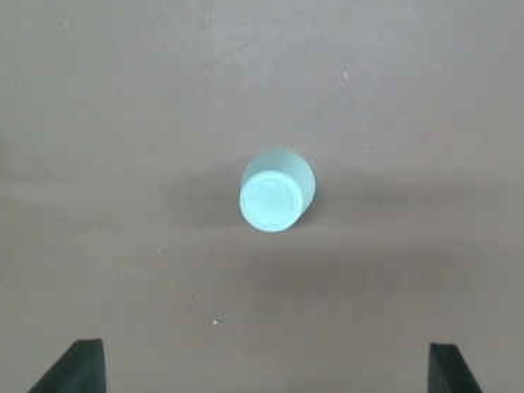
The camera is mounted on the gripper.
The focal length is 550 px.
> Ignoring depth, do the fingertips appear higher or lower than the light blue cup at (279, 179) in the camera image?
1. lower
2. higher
1.
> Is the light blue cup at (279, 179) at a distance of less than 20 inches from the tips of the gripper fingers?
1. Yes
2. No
1.
